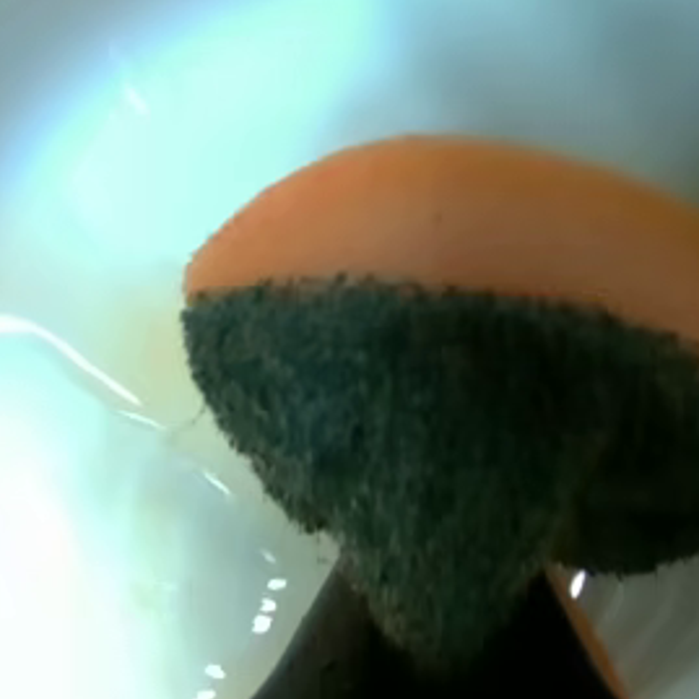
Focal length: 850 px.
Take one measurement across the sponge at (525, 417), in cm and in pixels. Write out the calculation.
True size ≈ 5.1 cm
Opposite edges: (390, 141), (602, 573)
Apparent size = √((602 - 390)² + (573 - 141)²) = 481 px
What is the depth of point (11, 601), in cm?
10.1
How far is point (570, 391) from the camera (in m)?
0.068
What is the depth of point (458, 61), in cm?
9.1
